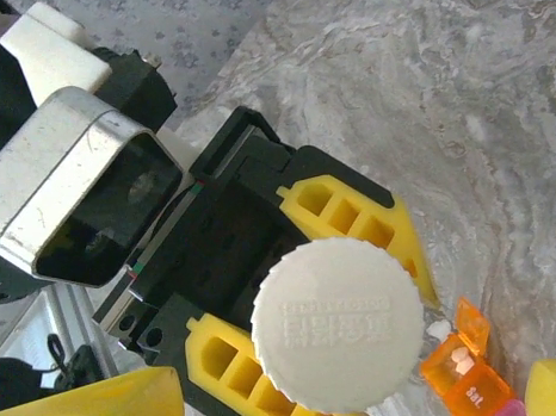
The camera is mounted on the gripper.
How far must the end effector move forward until its tips are level with the cap?
Roughly 2 centimeters
